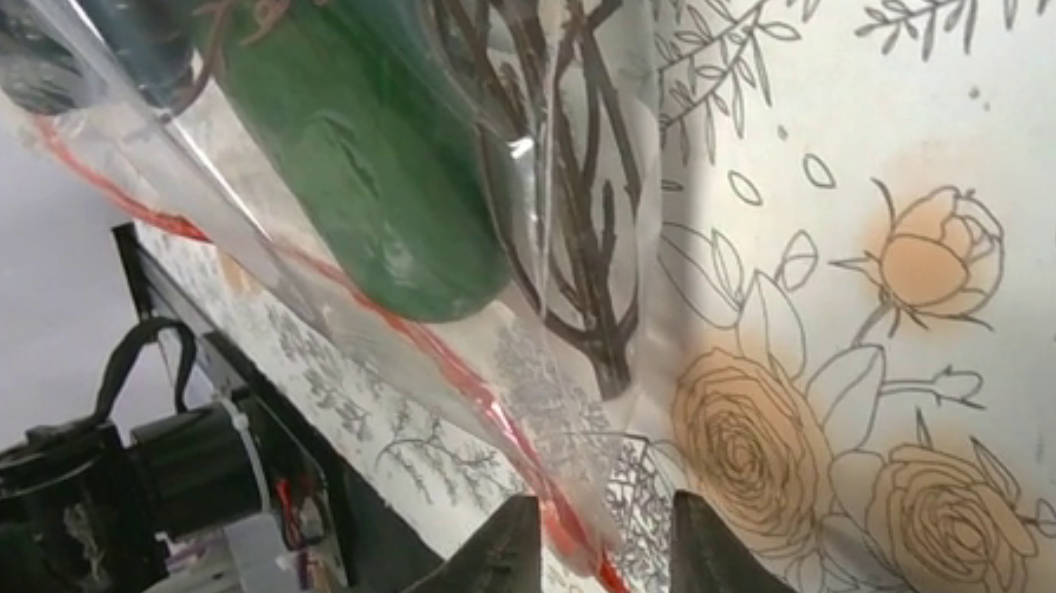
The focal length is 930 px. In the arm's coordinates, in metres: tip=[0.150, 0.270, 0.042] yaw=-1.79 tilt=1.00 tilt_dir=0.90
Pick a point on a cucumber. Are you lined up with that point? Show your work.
Cucumber: at (357, 133)
Spot straight below the gripper: (742, 459)
Gap right in the image ≈ -0.041 m
Gap up in the image ≈ 0.055 m
Image right, in the arm's axes = (cos(yaw), sin(yaw)) = (cos(-1.79), sin(-1.79)) = (-0.217, -0.976)
Image up, in the arm's axes = (-sin(yaw), cos(yaw)) = (0.976, -0.217)
Move = gap right × image right + gap up × image up = -0.041 × (-0.217, -0.976) + 0.055 × (0.976, -0.217) = (0.063, 0.028) m
Goal = tip + move = (0.150, 0.270) + (0.063, 0.028) = (0.213, 0.298) m
Distance to move = √(0.063² + 0.028²) = 0.069 m
Lined up (within 0.02 m)? 0.069 ≥ 0.02, so no
